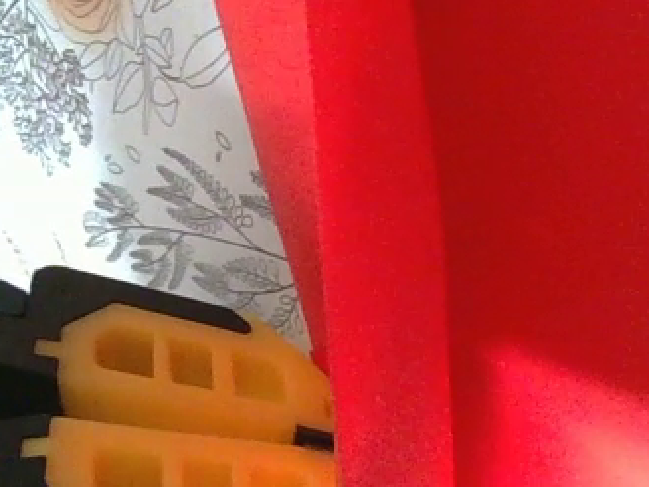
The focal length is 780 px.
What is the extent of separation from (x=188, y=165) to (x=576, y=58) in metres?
0.091

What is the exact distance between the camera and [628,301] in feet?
0.303

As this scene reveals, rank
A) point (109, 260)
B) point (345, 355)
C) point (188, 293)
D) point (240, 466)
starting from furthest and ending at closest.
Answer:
point (109, 260) → point (188, 293) → point (240, 466) → point (345, 355)

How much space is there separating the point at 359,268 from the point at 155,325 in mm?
55

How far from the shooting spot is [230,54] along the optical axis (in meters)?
0.138

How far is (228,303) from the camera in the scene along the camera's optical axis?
0.164 m

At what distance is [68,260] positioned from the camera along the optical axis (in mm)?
217

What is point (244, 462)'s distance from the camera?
4.63 inches

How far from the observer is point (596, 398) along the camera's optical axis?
0.099 m

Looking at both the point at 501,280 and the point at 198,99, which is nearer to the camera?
the point at 501,280

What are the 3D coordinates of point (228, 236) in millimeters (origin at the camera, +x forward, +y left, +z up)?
(157, 19, 1)

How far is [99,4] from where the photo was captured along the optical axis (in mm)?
165

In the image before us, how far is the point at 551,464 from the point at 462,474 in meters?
0.017

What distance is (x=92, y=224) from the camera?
199 mm

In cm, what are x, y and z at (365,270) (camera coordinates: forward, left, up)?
(9.1, -0.5, -0.3)

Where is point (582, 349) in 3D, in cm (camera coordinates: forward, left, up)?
(9.8, -3.3, -1.4)

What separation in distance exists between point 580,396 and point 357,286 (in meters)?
0.035

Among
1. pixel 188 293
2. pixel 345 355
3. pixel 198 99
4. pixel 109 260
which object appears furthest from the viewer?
pixel 109 260

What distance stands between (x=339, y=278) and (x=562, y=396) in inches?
1.50

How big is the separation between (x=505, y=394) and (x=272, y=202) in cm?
5.6

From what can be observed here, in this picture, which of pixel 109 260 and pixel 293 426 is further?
pixel 109 260

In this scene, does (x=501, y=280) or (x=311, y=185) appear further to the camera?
(x=311, y=185)

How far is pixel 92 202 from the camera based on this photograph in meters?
0.196
